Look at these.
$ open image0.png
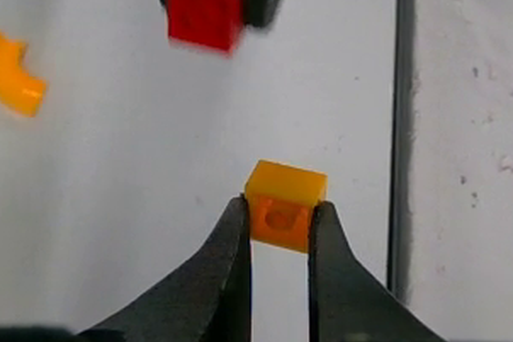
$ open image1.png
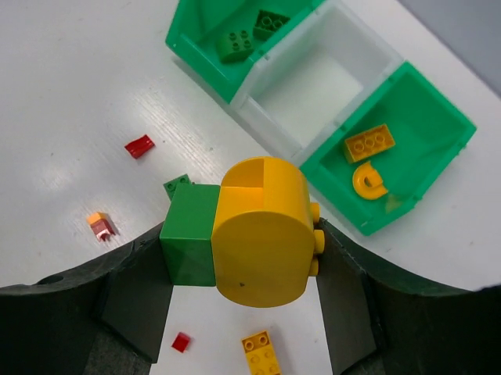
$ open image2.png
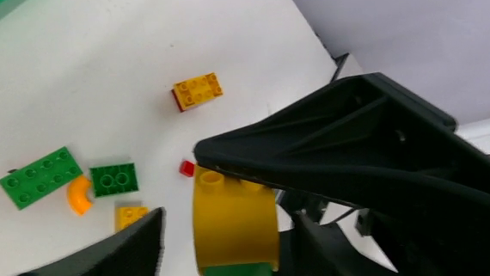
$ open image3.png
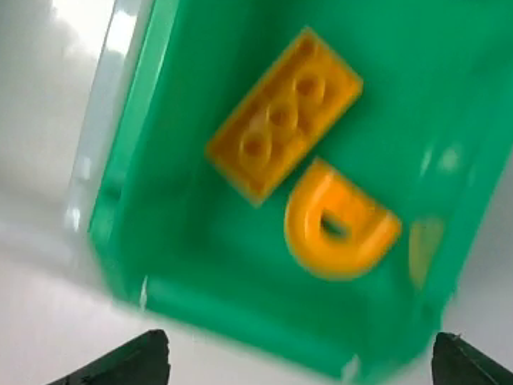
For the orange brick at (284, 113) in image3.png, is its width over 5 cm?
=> No
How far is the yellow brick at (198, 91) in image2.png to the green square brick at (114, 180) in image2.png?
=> 14.6 cm
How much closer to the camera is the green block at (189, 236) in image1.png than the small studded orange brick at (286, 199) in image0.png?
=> 2.6 cm
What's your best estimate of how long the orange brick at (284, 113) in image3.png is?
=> 6.6 cm
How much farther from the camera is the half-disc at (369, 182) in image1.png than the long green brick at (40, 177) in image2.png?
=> 10.6 cm
